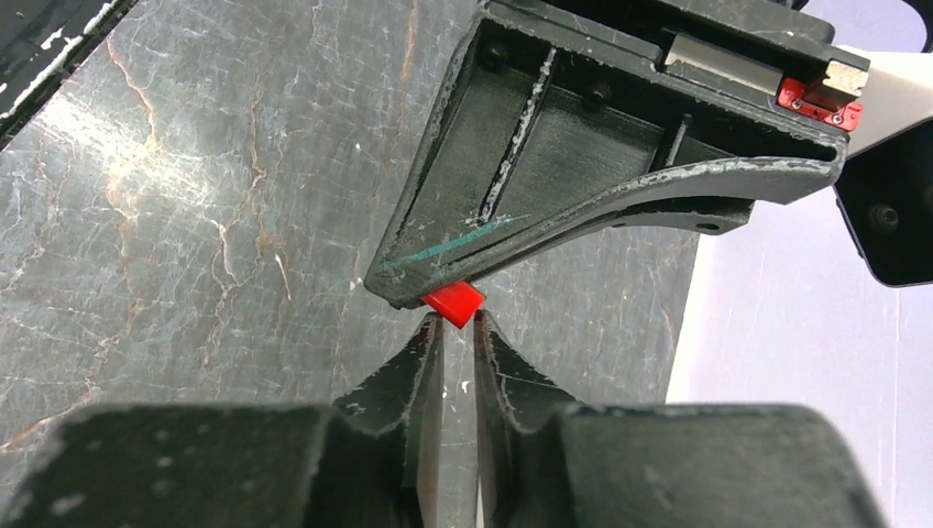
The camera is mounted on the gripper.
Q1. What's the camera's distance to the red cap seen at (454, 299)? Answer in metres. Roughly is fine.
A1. It's about 0.14 metres away.

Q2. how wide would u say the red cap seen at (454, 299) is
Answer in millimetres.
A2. Close to 12 millimetres.

